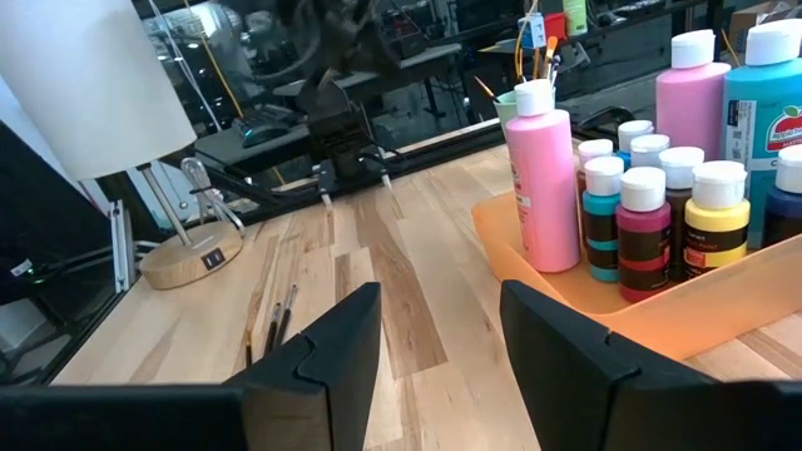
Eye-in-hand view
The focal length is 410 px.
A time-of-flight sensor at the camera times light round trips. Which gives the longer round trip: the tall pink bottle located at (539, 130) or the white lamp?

the white lamp

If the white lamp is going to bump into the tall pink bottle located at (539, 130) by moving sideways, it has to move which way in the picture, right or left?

right

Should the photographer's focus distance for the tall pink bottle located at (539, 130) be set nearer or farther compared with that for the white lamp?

nearer

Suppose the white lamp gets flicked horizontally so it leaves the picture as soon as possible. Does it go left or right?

left

